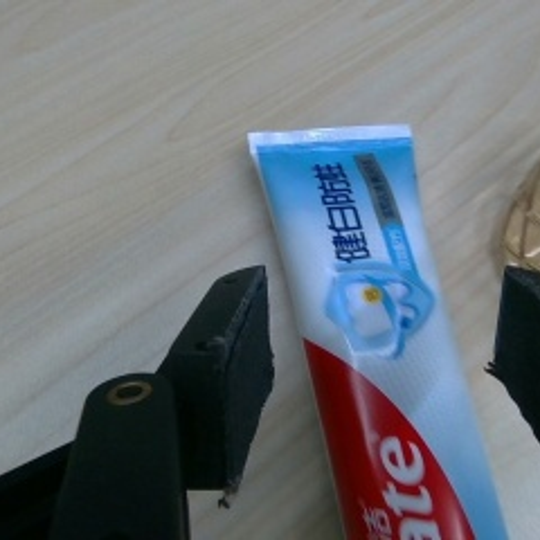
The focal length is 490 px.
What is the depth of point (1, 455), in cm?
13.5
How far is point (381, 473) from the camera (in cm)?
11.6
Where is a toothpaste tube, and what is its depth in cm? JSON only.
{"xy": [336, 174], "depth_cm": 16.0}
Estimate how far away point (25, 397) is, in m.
0.141
